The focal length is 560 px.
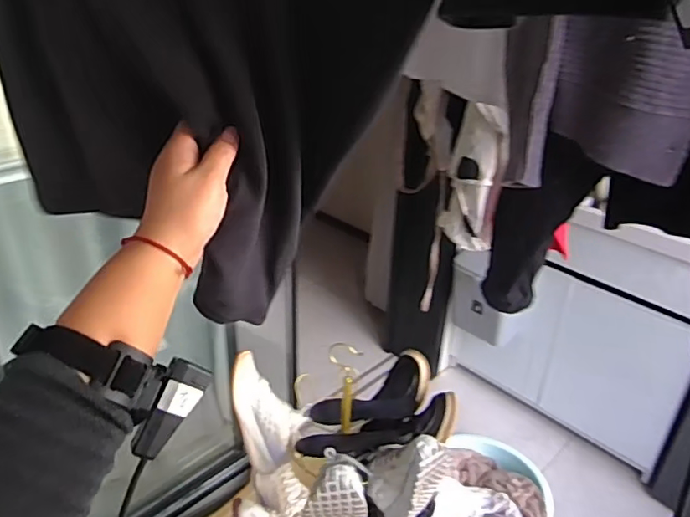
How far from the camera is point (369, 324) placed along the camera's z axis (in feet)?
8.800

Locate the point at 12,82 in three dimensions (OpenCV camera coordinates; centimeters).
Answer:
(-24.8, -13.2, 41.5)

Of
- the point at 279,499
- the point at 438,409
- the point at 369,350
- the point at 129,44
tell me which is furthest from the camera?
the point at 369,350

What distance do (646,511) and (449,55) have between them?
1657 millimetres

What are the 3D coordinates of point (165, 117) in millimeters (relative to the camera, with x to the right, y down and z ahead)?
(-134, -106, 415)

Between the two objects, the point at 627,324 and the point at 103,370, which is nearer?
the point at 103,370

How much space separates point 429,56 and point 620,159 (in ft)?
1.822

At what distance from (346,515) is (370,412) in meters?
0.277

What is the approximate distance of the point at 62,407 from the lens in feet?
1.022

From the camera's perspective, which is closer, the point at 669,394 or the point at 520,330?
the point at 669,394

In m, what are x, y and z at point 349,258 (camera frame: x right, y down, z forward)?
(0.023, -0.002, 2.736)

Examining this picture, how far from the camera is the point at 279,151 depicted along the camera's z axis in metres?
0.439

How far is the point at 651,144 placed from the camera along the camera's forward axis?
72.1 centimetres

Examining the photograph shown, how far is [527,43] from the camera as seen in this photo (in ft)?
2.528

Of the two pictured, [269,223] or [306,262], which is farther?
[306,262]

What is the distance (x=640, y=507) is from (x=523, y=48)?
1.733 meters

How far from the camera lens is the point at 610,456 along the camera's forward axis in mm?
1943

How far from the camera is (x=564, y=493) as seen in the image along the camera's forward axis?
2025 mm

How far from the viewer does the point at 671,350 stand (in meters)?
1.616

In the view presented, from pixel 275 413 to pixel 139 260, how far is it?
77.3 centimetres

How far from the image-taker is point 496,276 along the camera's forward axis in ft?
3.460

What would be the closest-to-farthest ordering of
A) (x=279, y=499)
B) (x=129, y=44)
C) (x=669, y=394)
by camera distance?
(x=129, y=44), (x=279, y=499), (x=669, y=394)

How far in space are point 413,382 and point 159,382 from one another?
2.733ft
